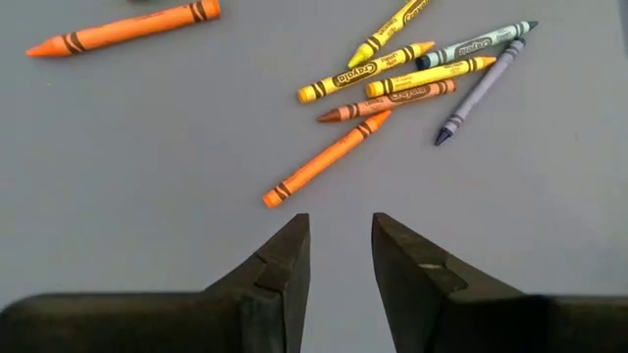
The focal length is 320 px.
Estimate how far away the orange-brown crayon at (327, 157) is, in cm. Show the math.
Physical size ≈ 9.2 cm
Edges: (266, 203), (390, 111)
Size in pixels = √((390 − 266)² + (203 − 111)²) = 154 px
Depth = focal length × physical size / size in pixels = 320 × 9.2 / 154 = 19.1 cm
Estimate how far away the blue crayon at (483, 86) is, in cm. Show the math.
Physical size ≈ 9.2 cm
Edges: (436, 144), (523, 39)
Size in pixels = √((523 − 436)² + (144 − 39)²) = 136 px
Depth = focal length × physical size / size in pixels = 320 × 9.2 / 136 = 21.6 cm
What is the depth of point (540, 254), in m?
0.235
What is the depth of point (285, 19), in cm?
17.8
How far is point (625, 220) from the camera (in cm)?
25.0
